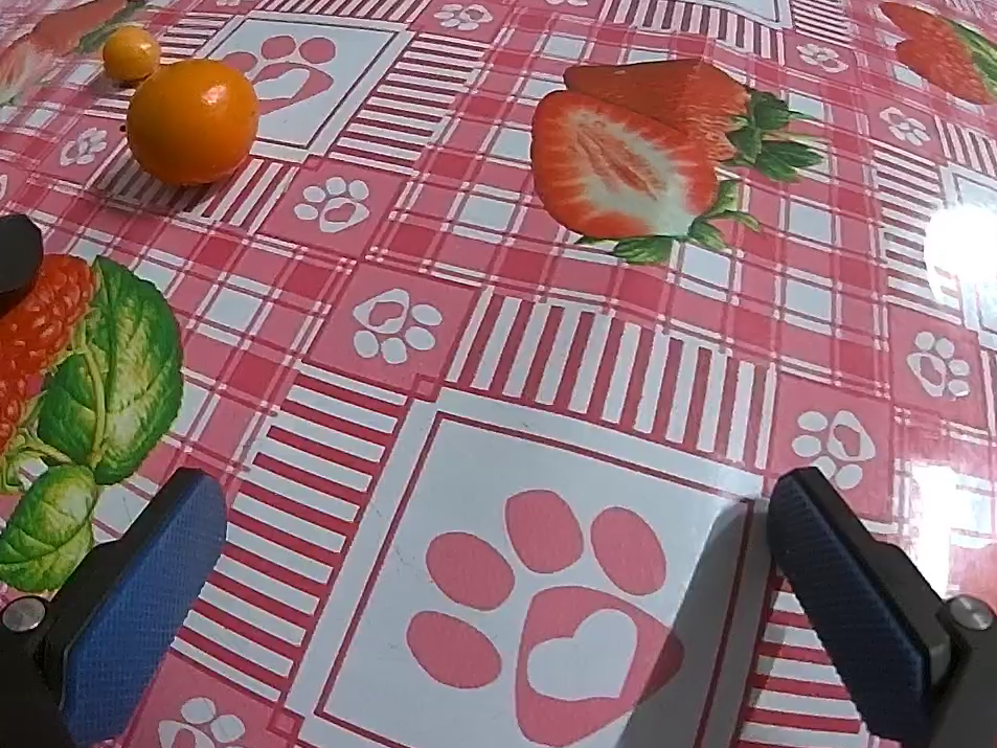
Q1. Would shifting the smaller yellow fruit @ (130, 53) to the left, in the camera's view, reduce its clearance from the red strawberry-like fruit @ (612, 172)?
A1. no

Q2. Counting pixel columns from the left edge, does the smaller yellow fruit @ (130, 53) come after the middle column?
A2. no

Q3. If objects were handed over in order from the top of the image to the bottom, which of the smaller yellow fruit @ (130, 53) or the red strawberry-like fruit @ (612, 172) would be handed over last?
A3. the red strawberry-like fruit

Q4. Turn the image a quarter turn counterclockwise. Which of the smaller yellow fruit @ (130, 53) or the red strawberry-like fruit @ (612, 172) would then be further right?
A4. the red strawberry-like fruit

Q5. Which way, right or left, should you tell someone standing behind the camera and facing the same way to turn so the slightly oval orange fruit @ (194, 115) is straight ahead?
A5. left

